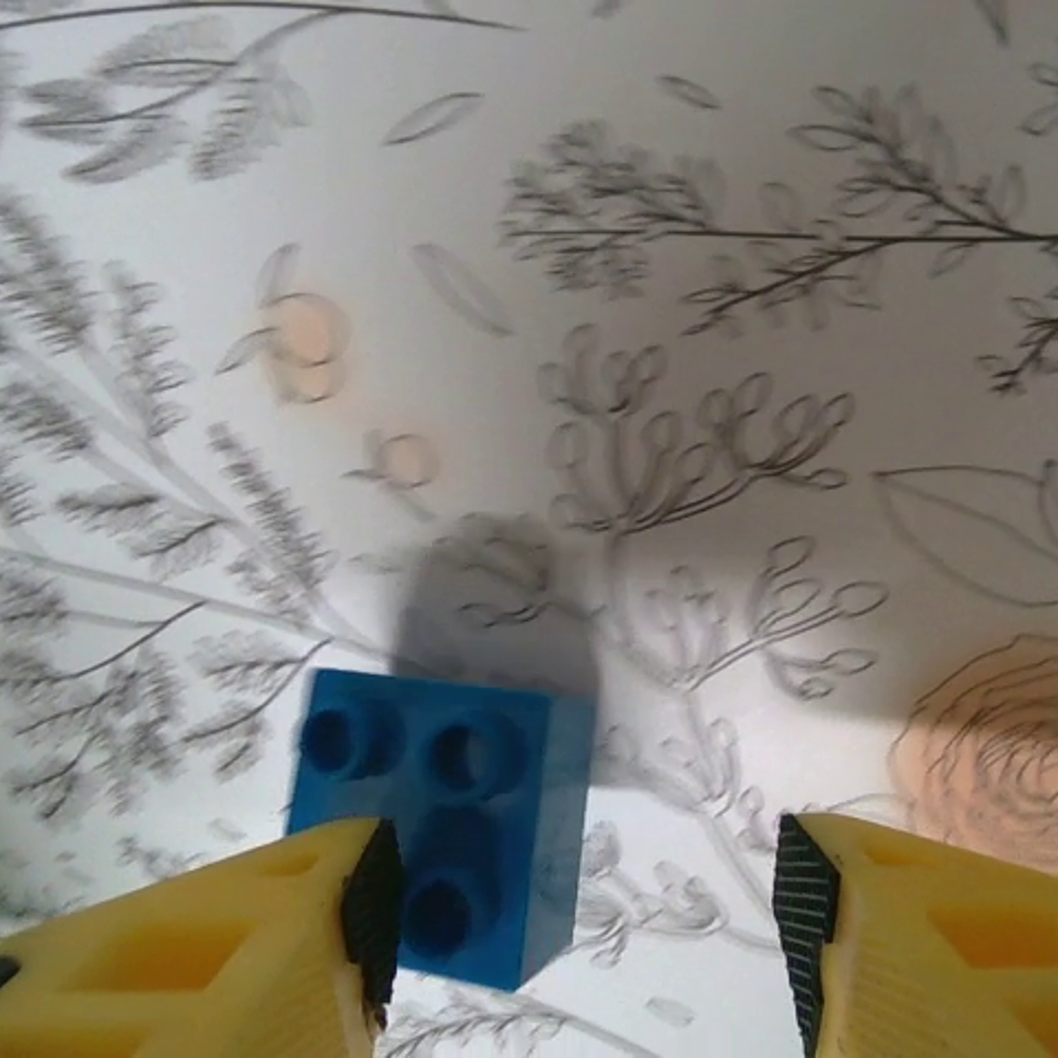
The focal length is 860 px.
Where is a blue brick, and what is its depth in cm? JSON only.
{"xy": [446, 834], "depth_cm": 10.3}
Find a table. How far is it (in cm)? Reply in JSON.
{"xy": [860, 265], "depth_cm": 9.0}
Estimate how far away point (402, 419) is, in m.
0.11
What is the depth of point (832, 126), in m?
0.09
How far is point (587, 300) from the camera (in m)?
0.10
